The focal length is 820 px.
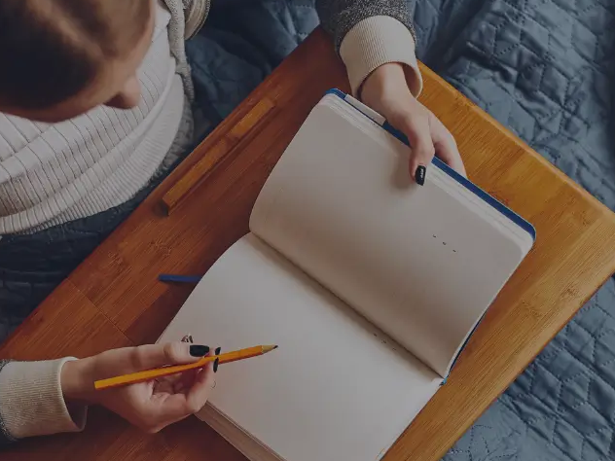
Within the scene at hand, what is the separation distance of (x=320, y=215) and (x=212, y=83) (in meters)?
0.30

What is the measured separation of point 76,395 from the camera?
2.20 ft

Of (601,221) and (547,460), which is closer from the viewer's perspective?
(601,221)

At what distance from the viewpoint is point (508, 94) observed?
983 mm

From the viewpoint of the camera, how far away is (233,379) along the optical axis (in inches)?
26.1

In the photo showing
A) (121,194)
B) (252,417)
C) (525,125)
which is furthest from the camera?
(525,125)

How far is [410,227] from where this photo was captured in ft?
2.16

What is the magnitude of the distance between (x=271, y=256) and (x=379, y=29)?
0.23 metres

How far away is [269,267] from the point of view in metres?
0.70

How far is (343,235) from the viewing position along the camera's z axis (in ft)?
2.21

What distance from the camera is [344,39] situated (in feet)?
2.51

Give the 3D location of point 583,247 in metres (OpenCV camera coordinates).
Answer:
(0.23, 0.01, 0.72)

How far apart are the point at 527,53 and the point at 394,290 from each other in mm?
442

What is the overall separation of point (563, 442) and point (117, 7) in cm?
69

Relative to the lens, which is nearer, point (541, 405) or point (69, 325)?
point (69, 325)

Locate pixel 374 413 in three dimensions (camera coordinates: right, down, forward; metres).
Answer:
(0.05, 0.15, 0.66)

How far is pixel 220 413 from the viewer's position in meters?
0.67

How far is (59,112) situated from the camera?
0.52m

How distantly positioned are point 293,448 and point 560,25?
2.03 ft

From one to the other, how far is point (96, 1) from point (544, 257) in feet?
1.42

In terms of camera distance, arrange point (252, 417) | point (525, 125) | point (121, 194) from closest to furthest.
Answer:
point (252, 417), point (121, 194), point (525, 125)

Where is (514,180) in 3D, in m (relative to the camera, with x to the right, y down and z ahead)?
(0.18, -0.04, 0.74)
